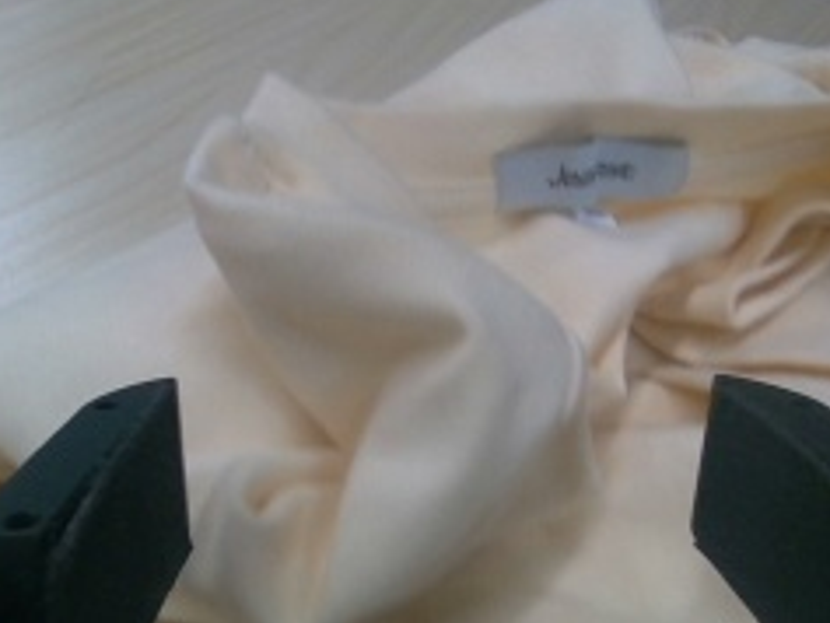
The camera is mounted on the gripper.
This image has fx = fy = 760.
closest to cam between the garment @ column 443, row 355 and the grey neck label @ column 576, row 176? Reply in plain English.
When the garment @ column 443, row 355 and the grey neck label @ column 576, row 176 are compared by distance to the camera, the closer is the garment.
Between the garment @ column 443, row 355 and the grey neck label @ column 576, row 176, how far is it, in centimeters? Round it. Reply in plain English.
The estimated distance from the garment @ column 443, row 355 to the grey neck label @ column 576, row 176 is 9 centimeters.
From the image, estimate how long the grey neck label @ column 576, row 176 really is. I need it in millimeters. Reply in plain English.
Measured along its longest side, the grey neck label @ column 576, row 176 is about 45 millimeters.
